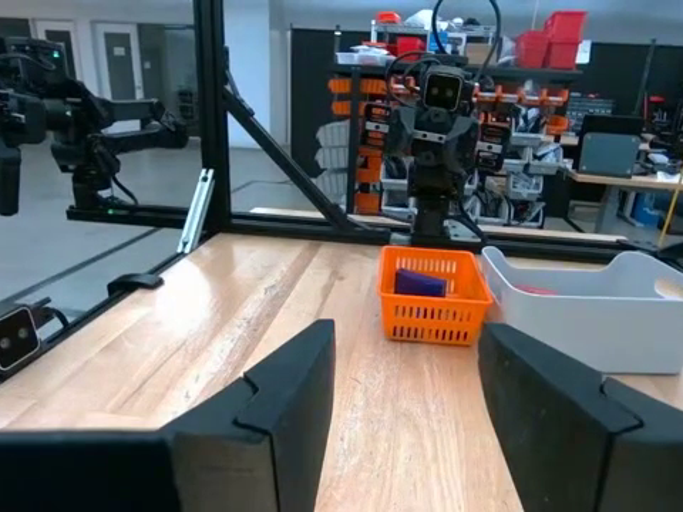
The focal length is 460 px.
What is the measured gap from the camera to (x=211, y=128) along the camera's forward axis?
28.40 inches

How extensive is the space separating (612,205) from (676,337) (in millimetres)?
2211

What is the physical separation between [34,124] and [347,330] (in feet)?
1.716

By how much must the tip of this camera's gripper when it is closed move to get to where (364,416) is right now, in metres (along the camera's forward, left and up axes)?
(0.246, -0.003, -0.105)

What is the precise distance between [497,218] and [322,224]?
5.598ft

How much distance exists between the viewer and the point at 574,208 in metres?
3.403

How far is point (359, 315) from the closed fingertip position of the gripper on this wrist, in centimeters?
40.5

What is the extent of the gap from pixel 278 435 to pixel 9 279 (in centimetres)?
299.4

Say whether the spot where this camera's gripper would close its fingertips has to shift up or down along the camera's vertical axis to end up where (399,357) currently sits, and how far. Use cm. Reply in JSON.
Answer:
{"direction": "down", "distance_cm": 7.7}

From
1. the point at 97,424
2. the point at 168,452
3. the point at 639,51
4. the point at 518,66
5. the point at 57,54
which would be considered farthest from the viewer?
the point at 639,51

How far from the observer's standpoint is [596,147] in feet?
6.426

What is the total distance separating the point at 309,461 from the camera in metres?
0.078

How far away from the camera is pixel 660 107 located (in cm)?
335.6

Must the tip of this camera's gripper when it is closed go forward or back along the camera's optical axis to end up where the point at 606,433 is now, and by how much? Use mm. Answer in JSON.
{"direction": "back", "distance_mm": 52}

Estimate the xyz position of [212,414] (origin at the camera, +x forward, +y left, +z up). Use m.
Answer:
(0.062, 0.017, -0.021)

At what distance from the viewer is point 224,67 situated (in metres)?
0.704

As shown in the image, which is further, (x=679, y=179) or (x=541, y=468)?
(x=679, y=179)

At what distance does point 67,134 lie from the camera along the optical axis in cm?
70.9

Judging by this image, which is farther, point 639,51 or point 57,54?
point 639,51

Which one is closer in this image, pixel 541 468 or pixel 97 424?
pixel 541 468

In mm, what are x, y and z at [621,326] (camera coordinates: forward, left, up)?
(404, -255, -64)

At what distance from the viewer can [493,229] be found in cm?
78.5

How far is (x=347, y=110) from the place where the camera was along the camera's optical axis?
2513 millimetres

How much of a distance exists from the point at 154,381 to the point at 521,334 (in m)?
0.364

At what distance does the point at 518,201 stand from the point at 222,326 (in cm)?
202.9

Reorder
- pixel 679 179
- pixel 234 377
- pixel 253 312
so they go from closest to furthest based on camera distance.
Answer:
pixel 234 377, pixel 253 312, pixel 679 179

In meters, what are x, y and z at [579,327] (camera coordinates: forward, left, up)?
(0.412, -0.220, -0.066)
